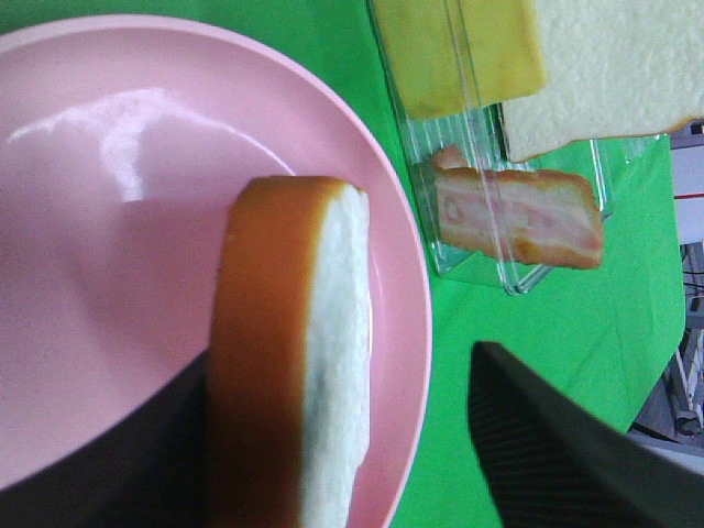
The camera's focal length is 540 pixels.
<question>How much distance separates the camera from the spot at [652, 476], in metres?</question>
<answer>0.069 metres</answer>
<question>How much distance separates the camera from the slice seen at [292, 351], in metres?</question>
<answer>0.083 metres</answer>
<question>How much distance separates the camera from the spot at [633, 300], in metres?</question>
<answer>0.507 metres</answer>
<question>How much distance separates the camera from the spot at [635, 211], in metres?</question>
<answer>0.519 metres</answer>
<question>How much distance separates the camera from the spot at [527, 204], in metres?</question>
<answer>0.239 metres</answer>
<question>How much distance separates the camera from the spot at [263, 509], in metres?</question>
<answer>0.084 metres</answer>
